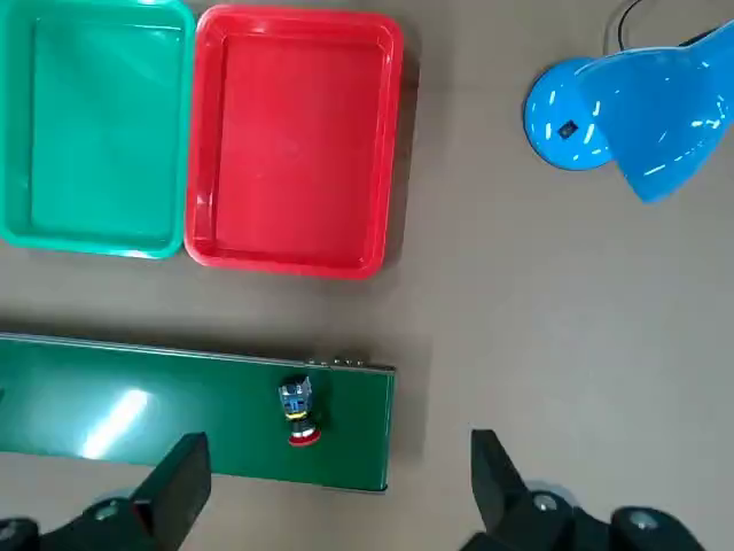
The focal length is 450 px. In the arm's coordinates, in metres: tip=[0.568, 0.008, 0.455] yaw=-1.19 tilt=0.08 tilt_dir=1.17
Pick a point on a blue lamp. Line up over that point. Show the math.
Blue lamp: pixel (648, 108)
Where the gripper would land: (381, 297)
Offset right in the image ~ 0.178 m
Offset up in the image ~ 0.153 m
Image right, in the arm's axes = (cos(yaw), sin(yaw)) = (cos(-1.19), sin(-1.19)) = (0.372, -0.928)
Image up, in the arm's axes = (-sin(yaw), cos(yaw)) = (0.928, 0.372)
Move = offset right * image right + offset up * image up = 0.178 * (0.372, -0.928) + 0.153 * (0.928, 0.372) = (0.208, -0.108) m
Goal = tip + move = (0.568, 0.008) + (0.208, -0.108) = (0.776, -0.100) m
Distance to move = sqrt(0.208**2 + (-0.108)**2) = 0.234 m
Lined up already (within 0.02 m)? 0.234 >= 0.02, so no
